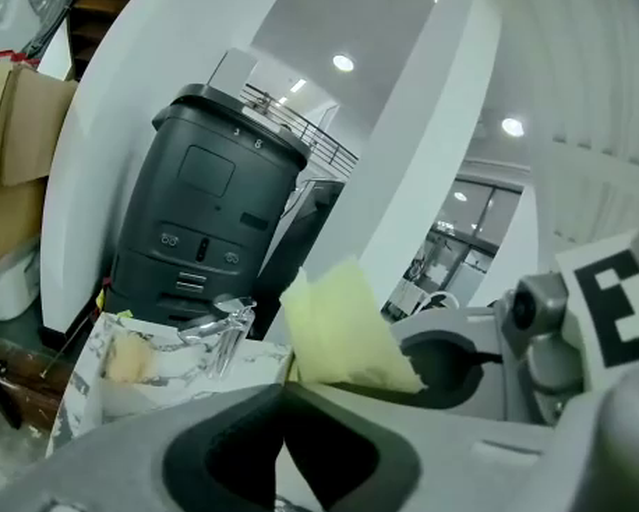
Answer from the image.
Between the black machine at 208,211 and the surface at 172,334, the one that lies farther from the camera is the black machine at 208,211.
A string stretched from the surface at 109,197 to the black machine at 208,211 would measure 42.5 centimetres.
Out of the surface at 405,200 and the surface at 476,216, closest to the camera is the surface at 405,200.
